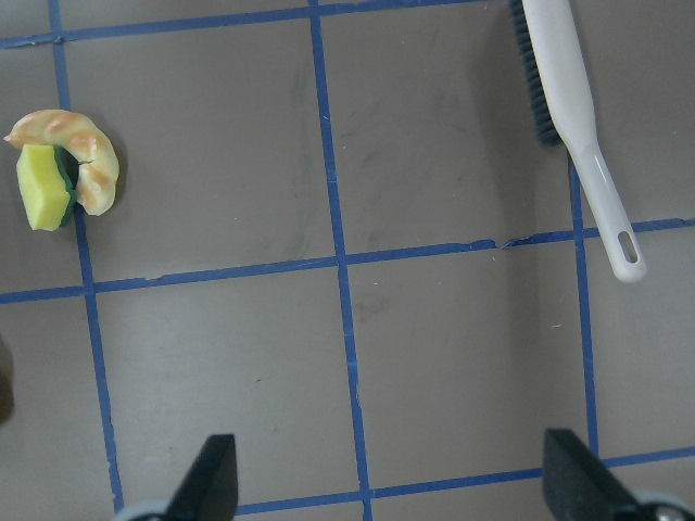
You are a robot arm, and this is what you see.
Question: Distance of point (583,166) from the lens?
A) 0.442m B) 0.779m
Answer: A

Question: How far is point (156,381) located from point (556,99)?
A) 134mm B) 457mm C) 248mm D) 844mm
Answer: B

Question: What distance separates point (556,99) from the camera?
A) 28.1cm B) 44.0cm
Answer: B

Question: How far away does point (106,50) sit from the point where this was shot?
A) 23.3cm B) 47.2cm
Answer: B

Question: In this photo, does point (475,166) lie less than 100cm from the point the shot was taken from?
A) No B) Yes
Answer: B

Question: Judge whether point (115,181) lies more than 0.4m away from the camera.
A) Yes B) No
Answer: A

